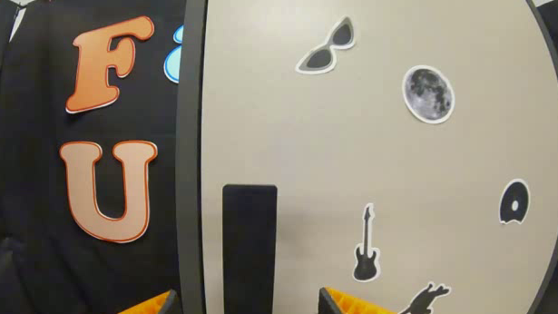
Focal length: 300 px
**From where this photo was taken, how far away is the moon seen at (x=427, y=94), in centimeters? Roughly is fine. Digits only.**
17

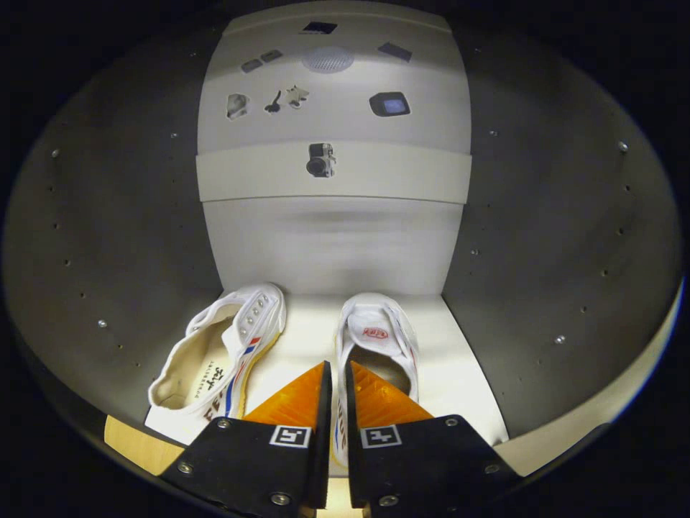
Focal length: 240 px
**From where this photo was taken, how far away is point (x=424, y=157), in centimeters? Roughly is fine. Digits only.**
25

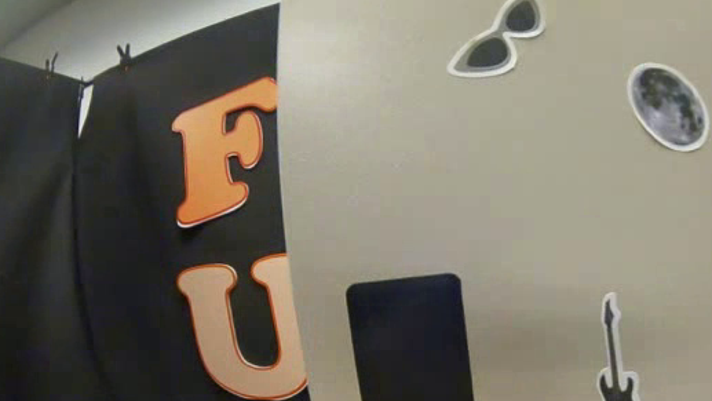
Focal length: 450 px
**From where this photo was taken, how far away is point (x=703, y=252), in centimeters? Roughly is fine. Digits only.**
14

